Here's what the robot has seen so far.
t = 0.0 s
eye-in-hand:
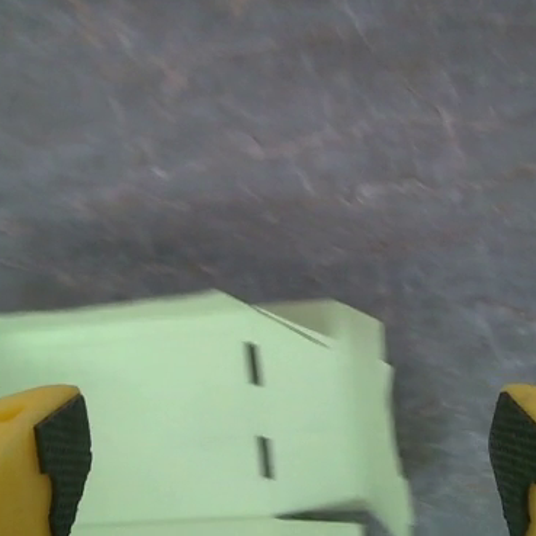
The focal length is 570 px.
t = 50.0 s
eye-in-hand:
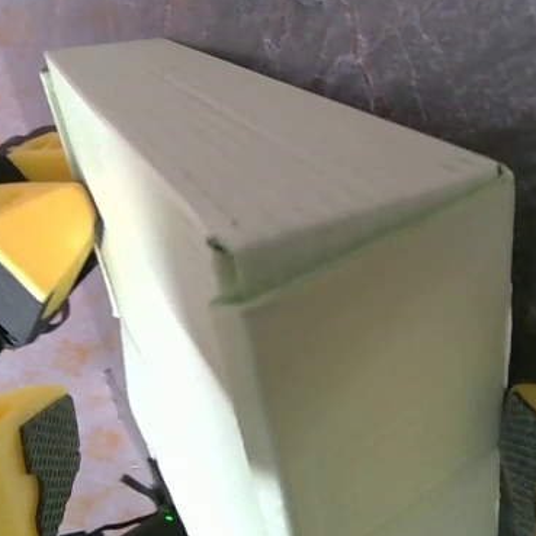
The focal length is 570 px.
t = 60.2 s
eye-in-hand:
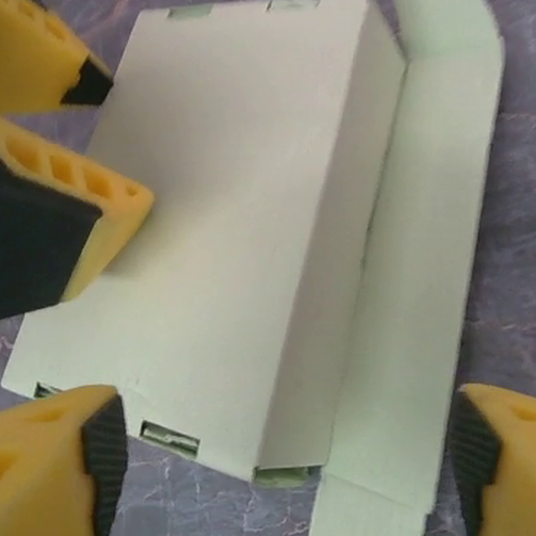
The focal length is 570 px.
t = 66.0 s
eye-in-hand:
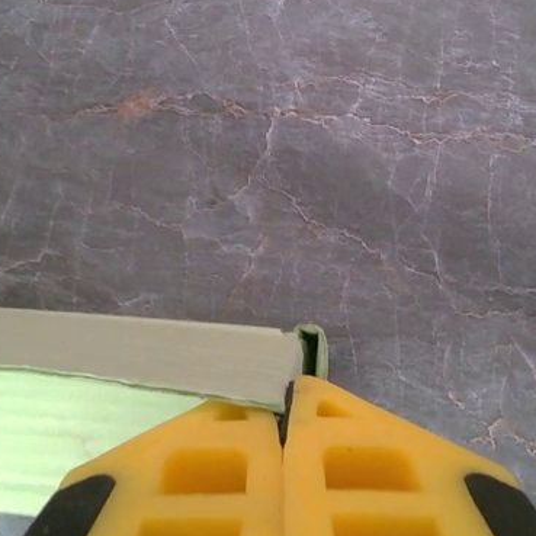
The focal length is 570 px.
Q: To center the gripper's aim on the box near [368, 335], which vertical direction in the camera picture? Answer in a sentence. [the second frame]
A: To face the box near [368, 335] head-on, the arm should shift in its camera frame up.
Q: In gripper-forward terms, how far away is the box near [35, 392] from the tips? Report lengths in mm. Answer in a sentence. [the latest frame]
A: Looking down the gripper's axis, the fingertips are behind the box near [35, 392] by 14 millimetres.
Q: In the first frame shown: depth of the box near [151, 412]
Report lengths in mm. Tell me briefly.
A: The box near [151, 412] sits 284 millimetres from the camera.
